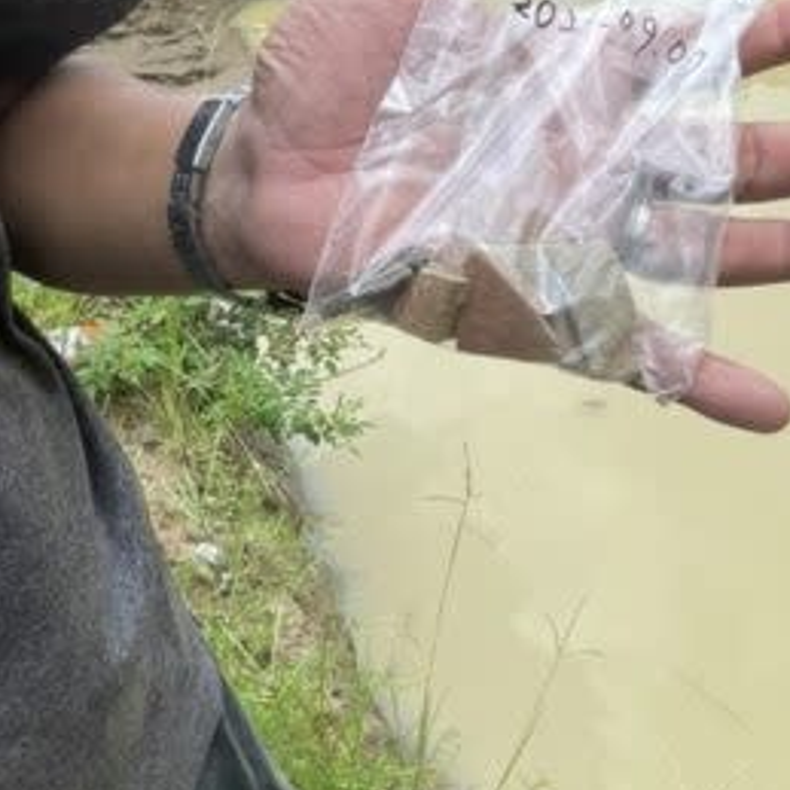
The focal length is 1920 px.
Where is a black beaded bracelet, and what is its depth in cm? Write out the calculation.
Location: (196, 187)
Endpoints: (199, 288), (205, 99)
Size in the image = √((205 - 199)² + (288 - 99)²) = 189 px
True size ≈ 6.5 cm
Distance from the camera = focal length · true size / size in the image = 1920 · 6.5 / 189 = 66.0 cm
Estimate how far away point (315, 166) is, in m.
0.634
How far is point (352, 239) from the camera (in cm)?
61.7
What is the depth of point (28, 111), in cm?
68.3
